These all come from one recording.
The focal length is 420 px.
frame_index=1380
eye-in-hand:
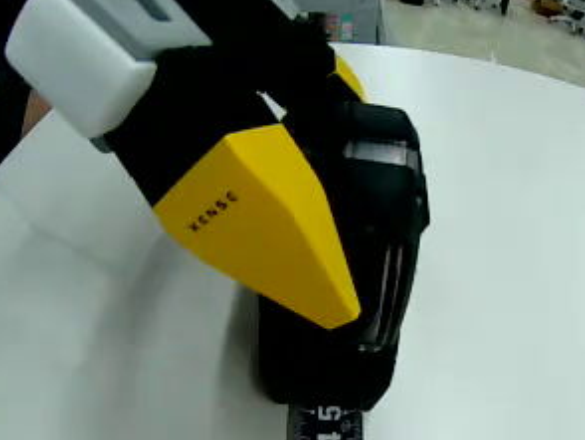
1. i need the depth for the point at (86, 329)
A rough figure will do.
17 centimetres, roughly.
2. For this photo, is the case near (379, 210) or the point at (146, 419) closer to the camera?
It looks like the case near (379, 210) is nearer.
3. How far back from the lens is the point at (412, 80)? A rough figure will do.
34 centimetres, roughly.
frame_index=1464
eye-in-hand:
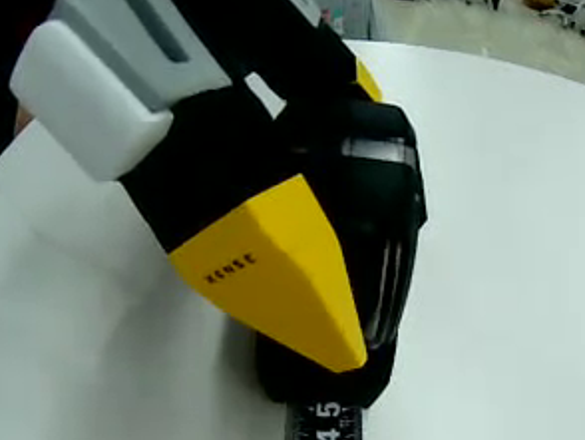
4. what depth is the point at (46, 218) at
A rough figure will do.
The camera is 23 centimetres from the point at (46, 218).
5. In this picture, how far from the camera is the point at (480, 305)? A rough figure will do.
Approximately 17 centimetres.
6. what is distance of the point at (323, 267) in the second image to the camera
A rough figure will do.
Close to 9 centimetres.
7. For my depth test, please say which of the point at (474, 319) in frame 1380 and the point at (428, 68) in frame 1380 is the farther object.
The point at (428, 68) in frame 1380 is farther.
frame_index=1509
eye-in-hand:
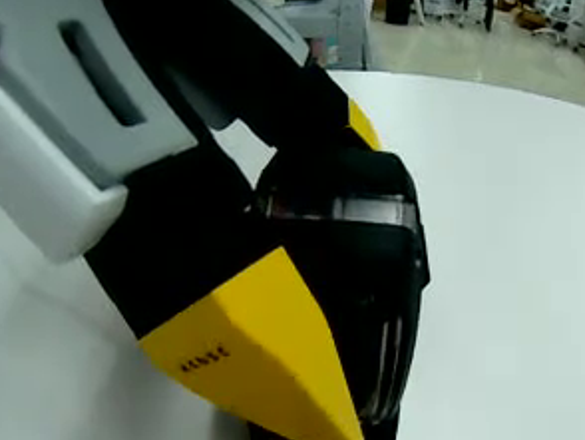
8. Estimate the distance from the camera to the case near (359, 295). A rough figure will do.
Its depth is about 9 centimetres.
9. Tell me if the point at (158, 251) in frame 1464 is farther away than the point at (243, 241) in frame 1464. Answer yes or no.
Yes
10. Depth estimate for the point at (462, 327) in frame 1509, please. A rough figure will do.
About 16 centimetres.
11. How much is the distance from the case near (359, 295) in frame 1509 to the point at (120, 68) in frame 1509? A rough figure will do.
roughly 7 centimetres
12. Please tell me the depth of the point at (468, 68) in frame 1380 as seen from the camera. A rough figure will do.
Maybe 37 centimetres.
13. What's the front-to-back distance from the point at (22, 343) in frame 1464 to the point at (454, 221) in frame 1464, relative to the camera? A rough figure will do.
Around 4 centimetres deeper.
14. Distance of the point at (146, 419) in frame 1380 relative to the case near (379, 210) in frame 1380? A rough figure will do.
Estimated: 11 centimetres.
